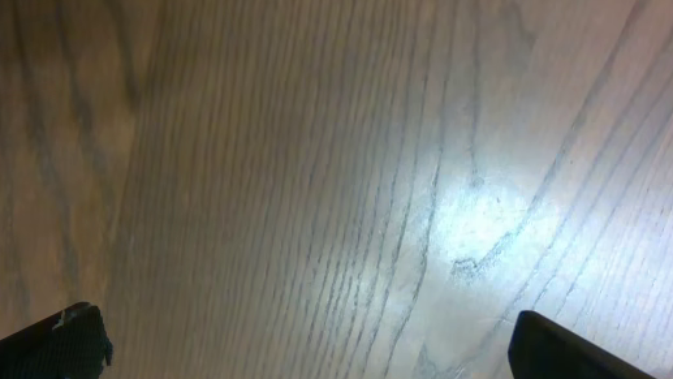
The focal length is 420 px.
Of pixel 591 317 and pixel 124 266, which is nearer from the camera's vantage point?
pixel 124 266

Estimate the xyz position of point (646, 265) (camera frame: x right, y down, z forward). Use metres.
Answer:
(0.190, 0.046, 0.274)

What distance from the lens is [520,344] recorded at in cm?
9.5

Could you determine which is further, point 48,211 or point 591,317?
point 591,317

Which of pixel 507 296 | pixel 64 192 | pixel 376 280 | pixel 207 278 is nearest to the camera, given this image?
pixel 64 192

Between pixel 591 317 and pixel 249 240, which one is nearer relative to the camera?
pixel 249 240

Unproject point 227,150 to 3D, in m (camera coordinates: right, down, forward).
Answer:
(-0.053, -0.019, 0.201)

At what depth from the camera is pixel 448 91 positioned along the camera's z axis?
0.714 ft

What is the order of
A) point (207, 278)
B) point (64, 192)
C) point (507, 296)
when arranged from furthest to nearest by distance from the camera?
1. point (507, 296)
2. point (207, 278)
3. point (64, 192)

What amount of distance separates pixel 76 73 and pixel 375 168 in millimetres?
147

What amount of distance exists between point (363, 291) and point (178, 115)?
0.134m

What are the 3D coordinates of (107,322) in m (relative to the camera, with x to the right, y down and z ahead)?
(-0.119, 0.069, 0.210)

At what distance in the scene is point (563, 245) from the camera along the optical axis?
25.7 cm

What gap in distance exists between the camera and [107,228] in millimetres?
198

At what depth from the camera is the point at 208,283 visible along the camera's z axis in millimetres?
216

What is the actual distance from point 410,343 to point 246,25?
0.196 m

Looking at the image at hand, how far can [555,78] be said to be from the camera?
0.749ft

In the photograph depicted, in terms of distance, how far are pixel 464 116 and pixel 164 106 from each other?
148 millimetres

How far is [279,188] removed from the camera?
211 mm

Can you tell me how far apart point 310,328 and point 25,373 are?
179 mm

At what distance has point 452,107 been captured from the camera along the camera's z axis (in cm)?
22.0

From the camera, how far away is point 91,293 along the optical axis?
20.4 centimetres

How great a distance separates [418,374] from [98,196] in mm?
207
